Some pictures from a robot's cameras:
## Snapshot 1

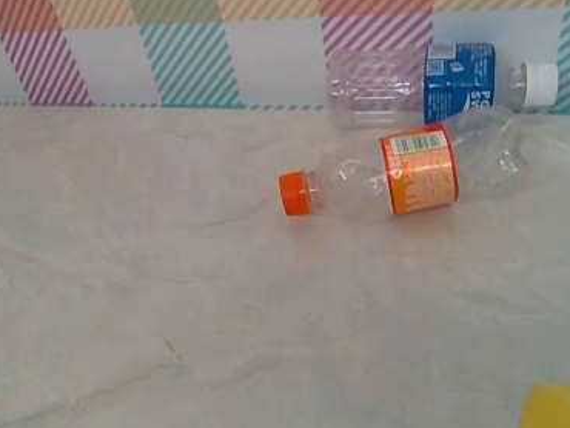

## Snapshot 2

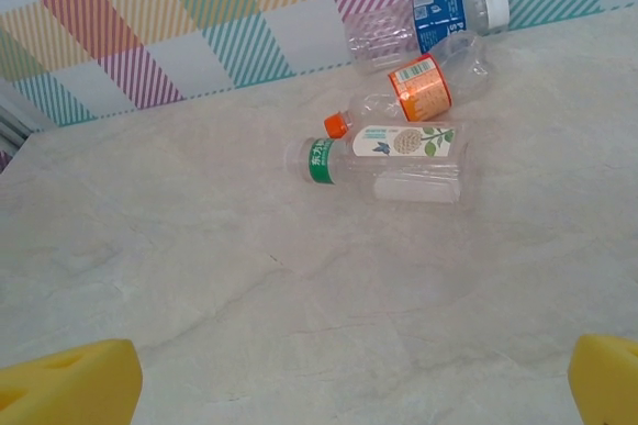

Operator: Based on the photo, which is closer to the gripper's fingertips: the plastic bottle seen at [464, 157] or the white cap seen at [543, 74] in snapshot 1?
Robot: The plastic bottle.
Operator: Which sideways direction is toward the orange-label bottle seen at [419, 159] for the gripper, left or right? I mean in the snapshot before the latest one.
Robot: Right.
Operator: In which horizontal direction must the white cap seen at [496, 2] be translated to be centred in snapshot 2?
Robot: Left.
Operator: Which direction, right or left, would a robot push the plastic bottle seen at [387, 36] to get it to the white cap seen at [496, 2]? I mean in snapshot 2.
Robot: Right.
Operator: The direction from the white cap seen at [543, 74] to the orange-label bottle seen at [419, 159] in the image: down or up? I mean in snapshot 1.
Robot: Down.
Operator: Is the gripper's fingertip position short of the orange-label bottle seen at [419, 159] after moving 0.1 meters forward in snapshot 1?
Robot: Yes.
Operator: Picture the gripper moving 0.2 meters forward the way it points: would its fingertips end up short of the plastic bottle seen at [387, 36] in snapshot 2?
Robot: Yes.
